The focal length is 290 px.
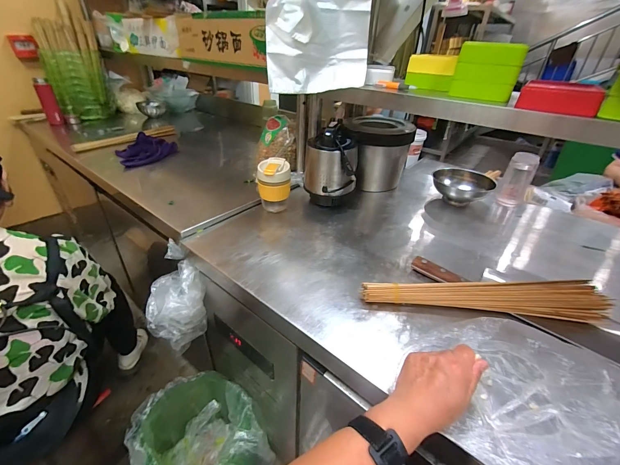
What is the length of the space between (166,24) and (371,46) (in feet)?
2.47

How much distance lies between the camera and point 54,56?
144.0cm

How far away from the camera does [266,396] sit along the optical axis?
748mm

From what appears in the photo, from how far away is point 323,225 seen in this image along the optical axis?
71.9 centimetres

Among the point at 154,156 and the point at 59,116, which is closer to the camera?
the point at 154,156

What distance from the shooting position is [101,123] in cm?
154.1

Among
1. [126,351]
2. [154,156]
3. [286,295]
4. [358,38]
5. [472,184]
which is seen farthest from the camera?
[126,351]

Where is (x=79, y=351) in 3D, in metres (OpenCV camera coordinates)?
(-0.550, 0.284, 0.699)

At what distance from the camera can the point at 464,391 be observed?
1.101 ft

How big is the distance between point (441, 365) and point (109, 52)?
89.19 inches

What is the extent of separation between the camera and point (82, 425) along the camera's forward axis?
1.00 meters

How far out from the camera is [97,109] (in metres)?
1.52

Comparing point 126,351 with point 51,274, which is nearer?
point 51,274

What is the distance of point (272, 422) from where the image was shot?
752 mm

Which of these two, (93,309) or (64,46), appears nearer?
(93,309)

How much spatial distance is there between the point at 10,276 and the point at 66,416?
36.5 cm

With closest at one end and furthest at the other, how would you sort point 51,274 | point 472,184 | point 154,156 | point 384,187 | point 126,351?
point 51,274
point 472,184
point 384,187
point 154,156
point 126,351

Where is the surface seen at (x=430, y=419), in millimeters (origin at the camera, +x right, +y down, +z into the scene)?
(134, 208, 325)

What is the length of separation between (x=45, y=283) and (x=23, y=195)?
1550mm

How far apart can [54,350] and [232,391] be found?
1.404 feet

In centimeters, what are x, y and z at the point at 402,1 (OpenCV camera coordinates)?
(27.3, -68.5, 86.6)

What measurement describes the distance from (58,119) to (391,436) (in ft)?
6.11

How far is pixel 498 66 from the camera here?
1.894 feet
